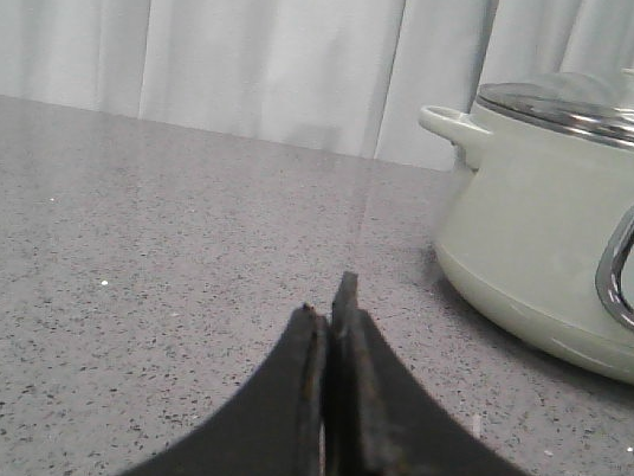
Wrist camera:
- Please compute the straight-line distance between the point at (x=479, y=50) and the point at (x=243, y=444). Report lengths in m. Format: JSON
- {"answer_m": 0.750}
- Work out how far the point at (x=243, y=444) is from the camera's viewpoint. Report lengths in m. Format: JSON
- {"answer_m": 0.067}
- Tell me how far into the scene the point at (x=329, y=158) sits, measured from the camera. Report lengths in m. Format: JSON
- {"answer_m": 0.751}
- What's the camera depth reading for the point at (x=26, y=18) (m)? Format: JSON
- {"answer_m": 0.732}
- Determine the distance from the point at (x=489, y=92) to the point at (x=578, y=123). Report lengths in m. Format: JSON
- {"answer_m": 0.083}
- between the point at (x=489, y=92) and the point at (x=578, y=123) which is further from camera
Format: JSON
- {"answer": "point at (x=489, y=92)"}
